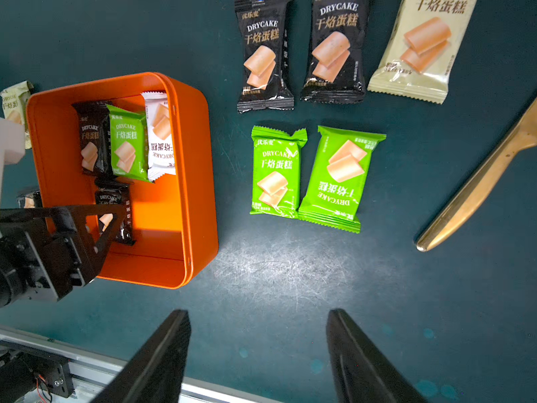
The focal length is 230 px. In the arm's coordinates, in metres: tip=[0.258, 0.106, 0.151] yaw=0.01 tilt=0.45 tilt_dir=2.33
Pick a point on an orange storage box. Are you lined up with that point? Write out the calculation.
Orange storage box: at (198, 174)
Spot straight below the gripper: (299, 233)
Error right in the image ≈ -0.094 m
Error up in the image ≈ 0.056 m
Image right, in the arm's axes = (cos(yaw), sin(yaw)) = (cos(0.01), sin(0.01)) = (1.000, 0.010)
Image up, in the arm's axes = (-sin(yaw), cos(yaw)) = (-0.010, 1.000)
Move = error right * image right + error up * image up = -0.094 * (1.000, 0.010) + 0.056 * (-0.010, 1.000) = (-0.095, 0.055) m
Target = tip + move = (0.258, 0.106) + (-0.095, 0.055) = (0.163, 0.161) m
Length of the move = sqrt((-0.095)^2 + 0.055^2) = 0.110 m
Lined up (within 0.02 m)? 0.110 >= 0.02, so no
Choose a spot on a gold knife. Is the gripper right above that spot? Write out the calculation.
Gold knife: at (494, 156)
Spot straight below the gripper: (299, 233)
Error right in the image ≈ 0.143 m
Error up in the image ≈ 0.071 m
Image right, in the arm's axes = (cos(yaw), sin(yaw)) = (cos(0.01), sin(0.01)) = (1.000, 0.010)
Image up, in the arm's axes = (-sin(yaw), cos(yaw)) = (-0.010, 1.000)
Move = error right * image right + error up * image up = 0.143 * (1.000, 0.010) + 0.071 * (-0.010, 1.000) = (0.142, 0.072) m
Target = tip + move = (0.258, 0.106) + (0.142, 0.072) = (0.400, 0.178) m
Length of the move = sqrt(0.142^2 + 0.072^2) = 0.159 m
Lined up (within 0.02 m)? 0.159 >= 0.02, so no
